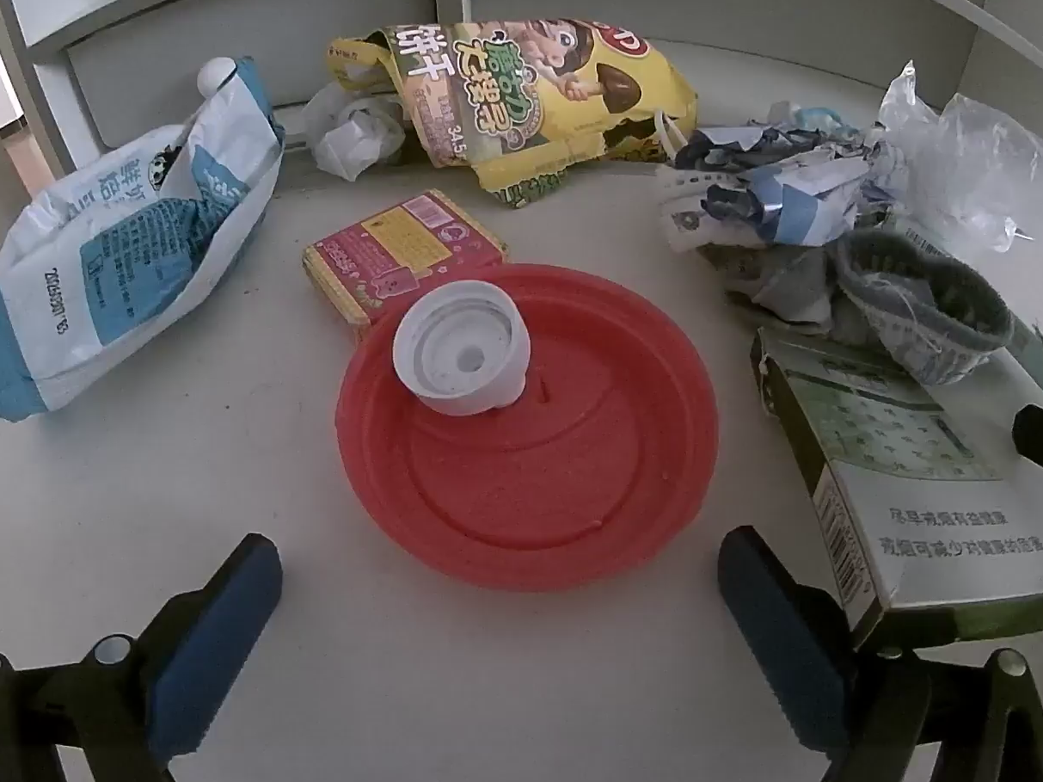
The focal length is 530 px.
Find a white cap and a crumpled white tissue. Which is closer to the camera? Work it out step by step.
White cap: pixel (463, 354), depth ≈ 12.6 cm
Crumpled white tissue: pixel (355, 132), depth ≈ 17.8 cm
Comparison: 12.6 < 17.8
Closer: white cap
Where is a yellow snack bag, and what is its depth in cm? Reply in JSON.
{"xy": [527, 98], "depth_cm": 18.6}
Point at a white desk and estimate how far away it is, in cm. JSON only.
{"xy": [458, 778], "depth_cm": 8.9}
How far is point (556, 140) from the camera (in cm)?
19.5
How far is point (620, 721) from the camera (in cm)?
9.5
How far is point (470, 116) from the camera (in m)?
0.18
